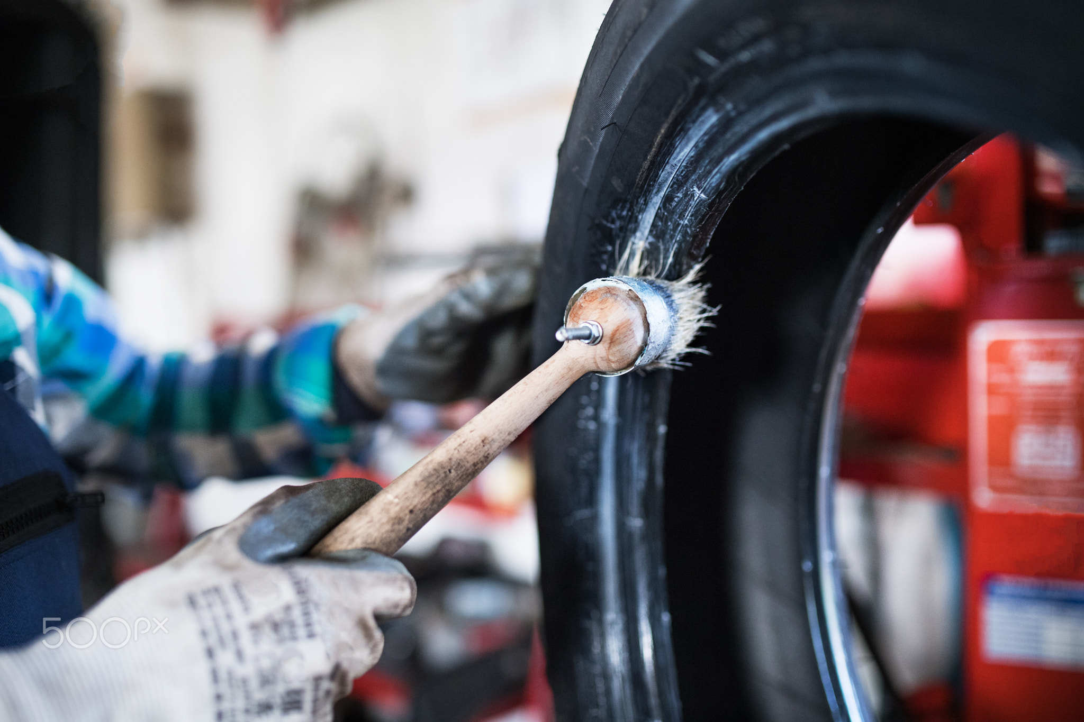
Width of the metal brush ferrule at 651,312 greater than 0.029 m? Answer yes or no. yes
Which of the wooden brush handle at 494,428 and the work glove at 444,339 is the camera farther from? the work glove
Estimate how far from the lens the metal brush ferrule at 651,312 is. 0.401 m
